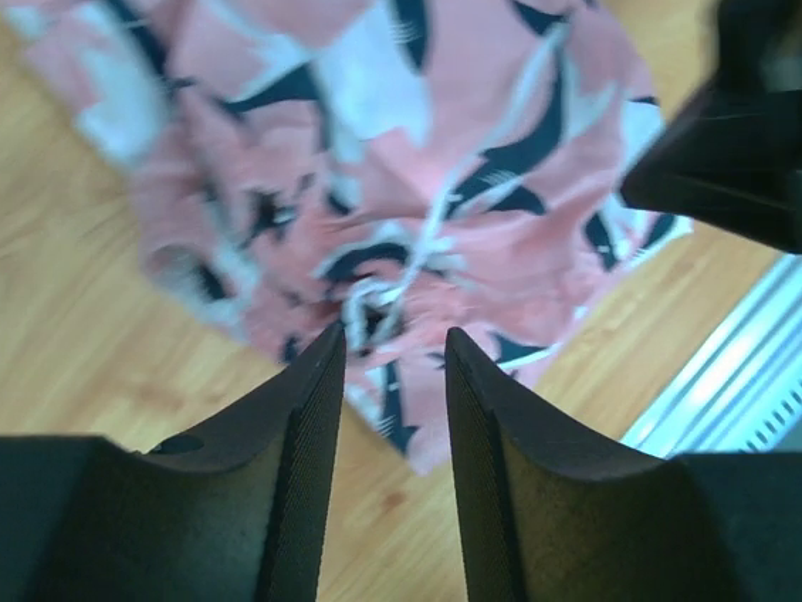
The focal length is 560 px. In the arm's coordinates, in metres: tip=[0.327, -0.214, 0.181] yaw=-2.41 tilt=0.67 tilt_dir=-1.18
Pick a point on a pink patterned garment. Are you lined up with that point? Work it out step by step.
Pink patterned garment: at (374, 125)
Where the gripper would land if lowered vertically: (330, 250)
Offset right in the image ≈ 0.022 m
Offset up in the image ≈ 0.057 m
Image right, in the arm's axes = (cos(yaw), sin(yaw)) = (cos(-2.41), sin(-2.41)) = (-0.744, -0.668)
Image up, in the arm's axes = (-sin(yaw), cos(yaw)) = (0.668, -0.744)
Move = offset right × image right + offset up × image up = 0.022 × (-0.744, -0.668) + 0.057 × (0.668, -0.744) = (0.022, -0.057) m
New position = tip + move = (0.327, -0.214) + (0.022, -0.057) = (0.349, -0.271) m
Length of the move = √(0.022² + (-0.057)²) = 0.061 m
Lined up (within 0.02 m)? 0.061 ≥ 0.02, so no
